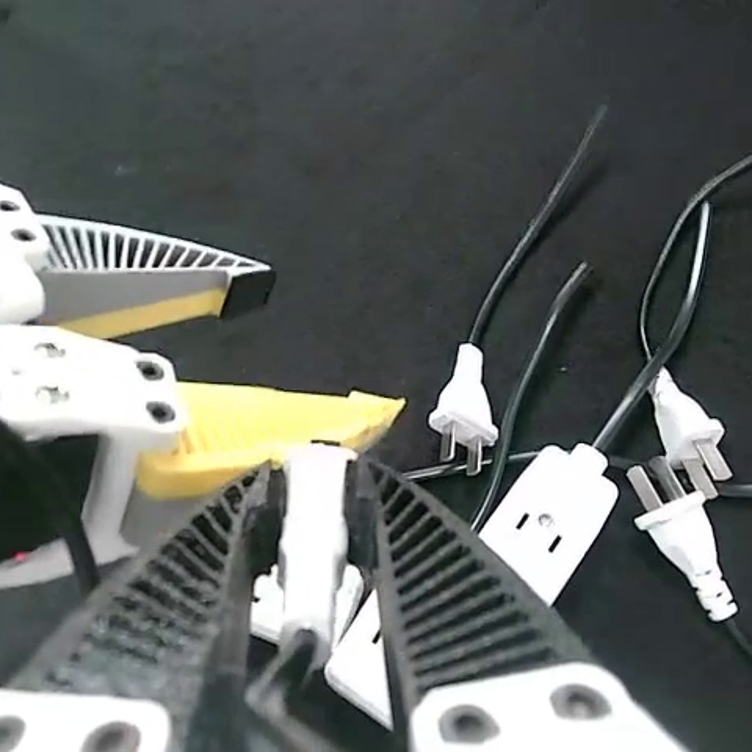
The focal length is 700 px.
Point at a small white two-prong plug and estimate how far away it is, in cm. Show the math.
Position in the image: (691, 434)
Opposite edges: (665, 456), (707, 413)
Size in the image = √((707 - 665)² + (456 - 413)²) = 60 px
True size ≈ 2.0 cm
Distance = focal length · true size / size in the image = 700 · 2.0 / 60 = 23.3 cm
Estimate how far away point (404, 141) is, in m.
0.32
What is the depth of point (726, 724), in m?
0.21
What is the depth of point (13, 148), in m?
0.33
